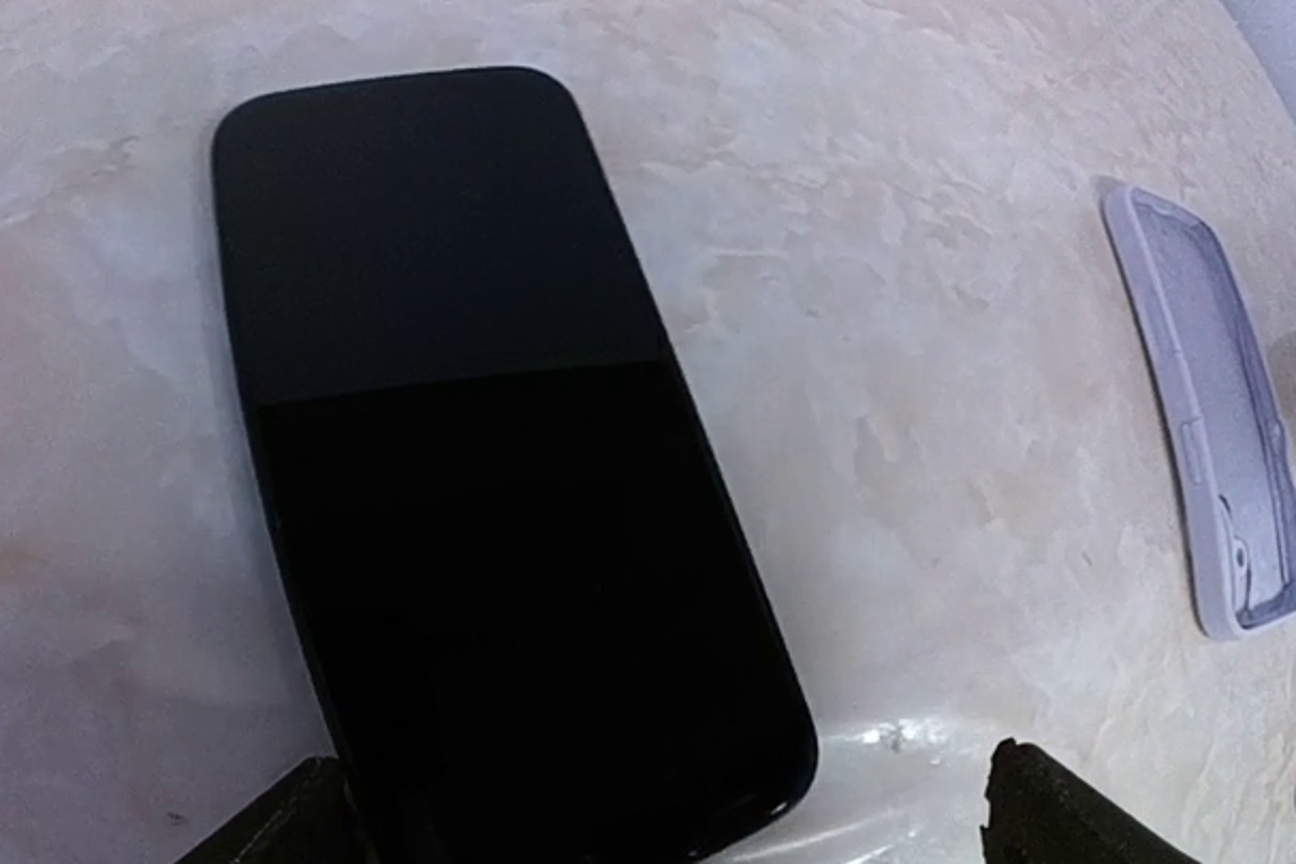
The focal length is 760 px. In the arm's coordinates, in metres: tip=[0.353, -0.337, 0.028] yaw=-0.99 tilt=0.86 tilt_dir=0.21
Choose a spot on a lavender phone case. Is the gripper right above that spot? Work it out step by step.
Lavender phone case: pixel (1220, 406)
Where the gripper would land: (631, 788)
Gap right in the picture: about 0.213 m
Gap up in the picture: about 0.089 m
Picture right, in the arm's axes = (cos(yaw), sin(yaw)) = (cos(-0.99), sin(-0.99)) = (0.549, -0.836)
Picture up, in the arm's axes = (-sin(yaw), cos(yaw)) = (0.836, 0.549)
Move = gap right * picture right + gap up * picture up = 0.213 * (0.549, -0.836) + 0.089 * (0.836, 0.549) = (0.191, -0.129) m
Goal = tip + move = (0.353, -0.337) + (0.191, -0.129) = (0.544, -0.466) m
Distance to move = sqrt(0.191^2 + (-0.129)^2) = 0.230 m
Lined up (within 0.02 m)? 0.230 >= 0.02, so no
